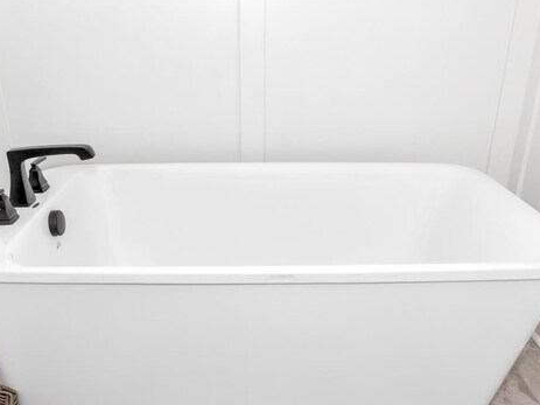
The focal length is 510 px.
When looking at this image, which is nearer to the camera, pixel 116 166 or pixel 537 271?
pixel 537 271

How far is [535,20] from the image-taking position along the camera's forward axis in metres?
1.79

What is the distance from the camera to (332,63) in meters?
1.80

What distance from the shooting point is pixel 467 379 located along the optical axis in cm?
131

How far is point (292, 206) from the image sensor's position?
69.4 inches

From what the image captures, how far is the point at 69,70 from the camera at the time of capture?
175cm

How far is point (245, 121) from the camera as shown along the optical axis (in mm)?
1833

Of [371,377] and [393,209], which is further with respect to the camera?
[393,209]

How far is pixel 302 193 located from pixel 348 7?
2.10 feet

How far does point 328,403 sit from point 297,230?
63cm

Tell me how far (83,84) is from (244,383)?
1.17 m

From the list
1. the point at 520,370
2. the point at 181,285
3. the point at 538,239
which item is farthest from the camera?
the point at 520,370

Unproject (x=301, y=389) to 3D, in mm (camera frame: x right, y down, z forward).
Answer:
(80, 478, 1293)

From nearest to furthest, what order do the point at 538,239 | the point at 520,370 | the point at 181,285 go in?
1. the point at 181,285
2. the point at 538,239
3. the point at 520,370

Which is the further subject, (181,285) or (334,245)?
(334,245)

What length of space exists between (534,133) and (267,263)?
1.05 metres

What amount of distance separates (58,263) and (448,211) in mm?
1259

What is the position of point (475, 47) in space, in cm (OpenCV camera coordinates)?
(71, -54, 181)

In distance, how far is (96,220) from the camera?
1.71m

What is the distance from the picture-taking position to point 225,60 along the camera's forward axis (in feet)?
5.78

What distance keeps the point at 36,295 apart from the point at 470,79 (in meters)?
1.58

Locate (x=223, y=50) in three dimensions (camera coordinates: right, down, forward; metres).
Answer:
(-0.16, -0.52, 1.75)

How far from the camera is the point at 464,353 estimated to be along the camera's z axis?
126 centimetres
